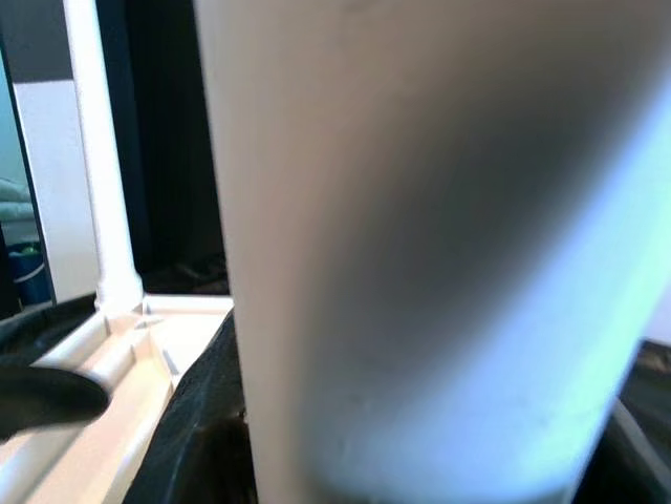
Query: What's the distance from my viewpoint to pixel 527,431? Reply in plain English.
Result: The z-distance from the camera to pixel 527,431 is 6.2 cm.
Query: Which sits in front relative to the camera, pixel 107,127 or pixel 396,235? Reply in plain English.
Result: For pixel 107,127 versus pixel 396,235, closer to the camera is pixel 396,235.
Query: How far away from the viewer does pixel 349,458 sit? Reply in plain English.
Result: The camera sees pixel 349,458 at a depth of 6.5 cm.
Query: Pixel 102,341 is how far from the camera? Reply in plain English.
Result: The distance between the lens and pixel 102,341 is 42.5 cm.
Query: What's the depth to pixel 475,441? Reply in plain English.
Result: The picture puts pixel 475,441 at a depth of 6.3 cm.
Query: Distance of pixel 226,440 from camera < 3 cm? Return a boolean.
Result: False
Query: how far is pixel 475,441 from pixel 527,431 in real life
Reply in plain English.
Result: The Euclidean distance from pixel 527,431 to pixel 475,441 measures 0.8 cm.
